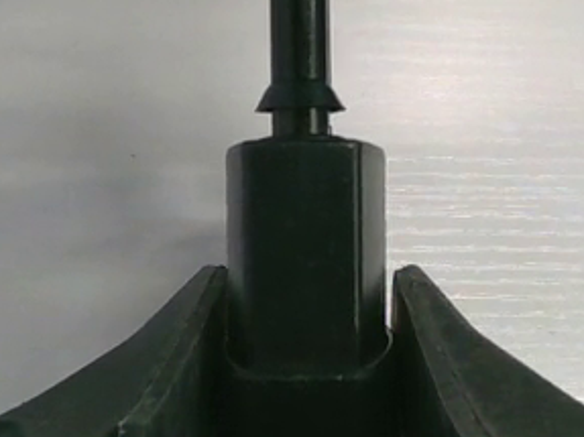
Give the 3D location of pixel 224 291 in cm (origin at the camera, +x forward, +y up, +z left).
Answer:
(13.4, -1.2, 1.1)

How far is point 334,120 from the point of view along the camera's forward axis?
0.189 m

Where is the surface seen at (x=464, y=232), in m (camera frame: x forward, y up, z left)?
(0.177, -0.003, -0.039)

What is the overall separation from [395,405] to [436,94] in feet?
0.329

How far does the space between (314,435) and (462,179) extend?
0.301 feet

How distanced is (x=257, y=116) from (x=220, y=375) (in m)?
0.085

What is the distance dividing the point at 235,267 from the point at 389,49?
0.103m

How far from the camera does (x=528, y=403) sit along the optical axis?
0.274 feet

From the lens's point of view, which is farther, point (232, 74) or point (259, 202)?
point (232, 74)

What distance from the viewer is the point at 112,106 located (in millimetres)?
186

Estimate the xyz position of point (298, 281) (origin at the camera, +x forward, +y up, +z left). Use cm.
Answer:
(11.1, -0.9, -0.1)

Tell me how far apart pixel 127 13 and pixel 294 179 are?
0.107 m

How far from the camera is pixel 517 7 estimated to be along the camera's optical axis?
20.8 centimetres

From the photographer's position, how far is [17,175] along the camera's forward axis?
6.96 inches

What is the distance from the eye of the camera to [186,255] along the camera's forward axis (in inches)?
6.73

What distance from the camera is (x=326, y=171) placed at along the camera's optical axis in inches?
4.40

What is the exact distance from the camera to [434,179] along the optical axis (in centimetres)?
18.3

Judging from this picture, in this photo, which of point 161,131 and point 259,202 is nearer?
point 259,202

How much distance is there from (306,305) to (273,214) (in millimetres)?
14

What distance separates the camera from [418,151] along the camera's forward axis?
7.32 inches
